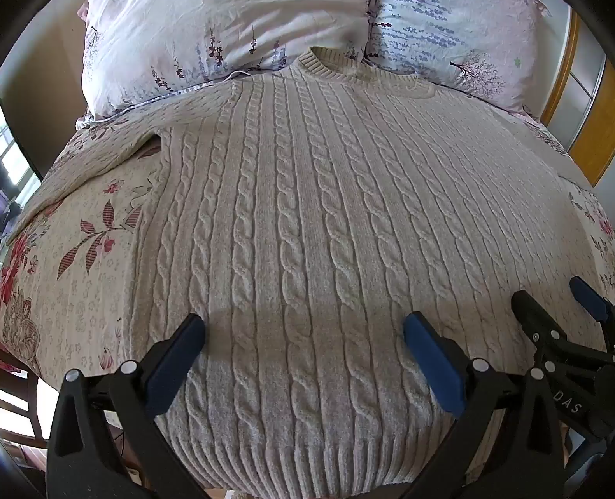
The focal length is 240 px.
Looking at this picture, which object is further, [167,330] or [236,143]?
[236,143]

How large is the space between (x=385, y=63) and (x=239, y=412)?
466mm

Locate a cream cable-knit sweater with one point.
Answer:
(299, 214)

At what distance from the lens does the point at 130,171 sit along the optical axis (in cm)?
17.6

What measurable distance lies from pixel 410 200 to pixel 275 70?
29.4cm

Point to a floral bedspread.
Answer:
(74, 269)

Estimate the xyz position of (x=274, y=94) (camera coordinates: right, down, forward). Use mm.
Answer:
(-38, -182, 234)

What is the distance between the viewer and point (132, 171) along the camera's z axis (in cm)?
17.7

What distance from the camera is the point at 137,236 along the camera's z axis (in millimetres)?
125

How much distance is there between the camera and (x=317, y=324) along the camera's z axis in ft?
0.349

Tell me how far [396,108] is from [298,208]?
19.3cm

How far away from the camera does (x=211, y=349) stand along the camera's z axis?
0.099 metres

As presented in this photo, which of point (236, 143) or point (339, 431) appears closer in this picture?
point (339, 431)

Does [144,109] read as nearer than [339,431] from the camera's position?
No

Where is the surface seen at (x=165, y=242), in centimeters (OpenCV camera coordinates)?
(-8.4, -0.4, 12.5)

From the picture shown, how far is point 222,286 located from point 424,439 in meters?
0.128

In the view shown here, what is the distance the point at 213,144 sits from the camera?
0.179 m

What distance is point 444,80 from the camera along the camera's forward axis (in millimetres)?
292

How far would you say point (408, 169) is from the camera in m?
0.163
